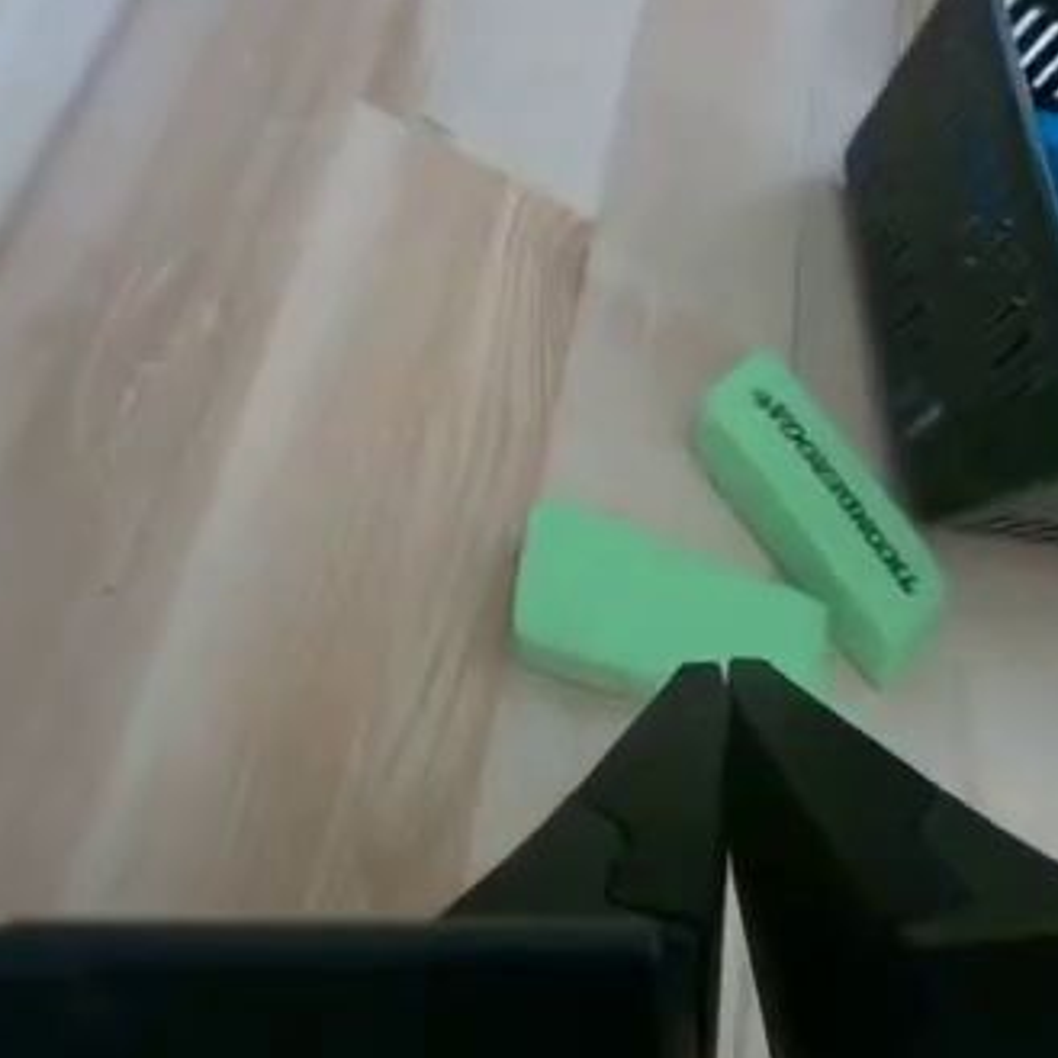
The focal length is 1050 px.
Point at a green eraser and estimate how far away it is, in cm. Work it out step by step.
Location: (799, 483)
Endpoints: (720, 384), (920, 644)
Apparent size = √((920 - 720)² + (644 - 384)²) = 328 px
Actual size ≈ 5.6 cm
Distance = focal length · actual size / apparent size = 1050 · 5.6 / 328 = 17.9 cm
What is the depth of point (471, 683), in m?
0.143
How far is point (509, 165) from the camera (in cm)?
17.9
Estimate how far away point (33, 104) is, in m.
0.139
